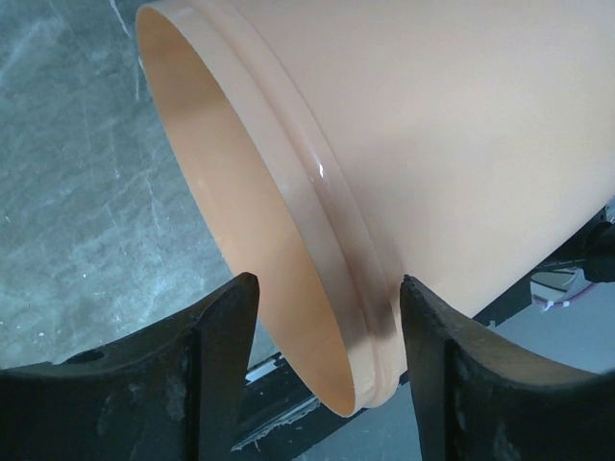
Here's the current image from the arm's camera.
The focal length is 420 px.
the point at [309, 189]–the point at [194, 173] distance (inches) = 6.1
closer to viewer the point at [588, 299] vs the point at [309, 189] = point at [309, 189]
dist the point at [588, 299] to the point at [502, 250] (inches) = 20.7
the point at [194, 173] camera depth (inches) = 10.4
depth at the point at [341, 127] (inches) = 5.3
